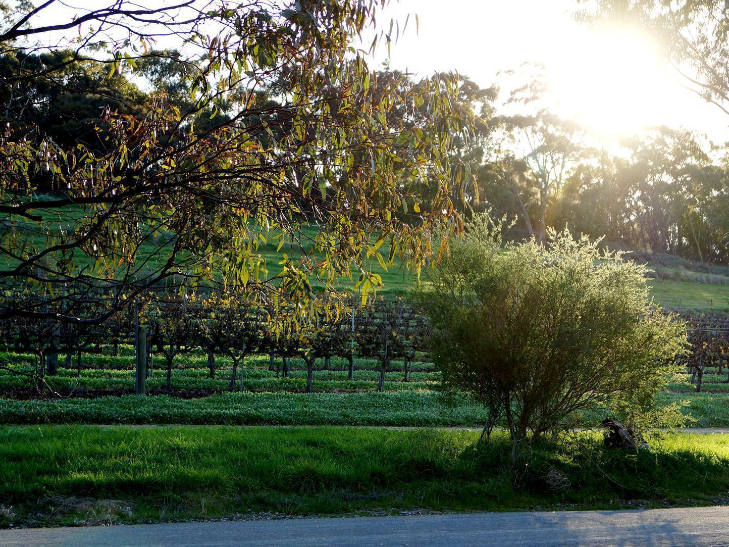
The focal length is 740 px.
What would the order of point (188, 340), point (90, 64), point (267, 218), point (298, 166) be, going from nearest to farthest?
1. point (298, 166)
2. point (267, 218)
3. point (90, 64)
4. point (188, 340)

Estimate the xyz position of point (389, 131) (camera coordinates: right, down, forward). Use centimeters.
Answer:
(15, -86, 447)

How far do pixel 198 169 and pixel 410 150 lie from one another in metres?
1.28

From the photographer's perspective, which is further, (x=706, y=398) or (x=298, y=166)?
(x=706, y=398)

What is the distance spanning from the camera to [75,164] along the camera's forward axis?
560cm

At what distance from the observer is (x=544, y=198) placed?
2024 inches

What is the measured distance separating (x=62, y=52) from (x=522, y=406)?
7.54 metres

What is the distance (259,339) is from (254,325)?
0.51 meters

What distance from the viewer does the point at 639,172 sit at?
5445cm

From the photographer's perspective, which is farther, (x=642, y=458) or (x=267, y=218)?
(x=642, y=458)

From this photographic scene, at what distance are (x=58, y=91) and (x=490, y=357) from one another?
258 inches

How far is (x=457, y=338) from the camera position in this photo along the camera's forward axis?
33.8ft

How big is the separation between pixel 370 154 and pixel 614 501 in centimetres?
734

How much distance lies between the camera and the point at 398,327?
19.8 metres

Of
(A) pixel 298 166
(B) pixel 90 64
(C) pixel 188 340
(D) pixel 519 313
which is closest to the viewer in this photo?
(A) pixel 298 166

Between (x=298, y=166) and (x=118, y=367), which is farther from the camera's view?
(x=118, y=367)

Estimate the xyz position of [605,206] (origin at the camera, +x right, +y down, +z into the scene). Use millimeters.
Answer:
(18775, -5227, 57363)

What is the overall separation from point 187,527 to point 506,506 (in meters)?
4.00

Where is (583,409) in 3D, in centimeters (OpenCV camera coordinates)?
(315, 195, 1052)

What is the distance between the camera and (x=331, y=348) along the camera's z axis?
59.6 feet

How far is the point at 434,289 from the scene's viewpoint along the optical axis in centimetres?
1062

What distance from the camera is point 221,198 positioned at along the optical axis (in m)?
4.38

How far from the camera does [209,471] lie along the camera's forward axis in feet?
27.5
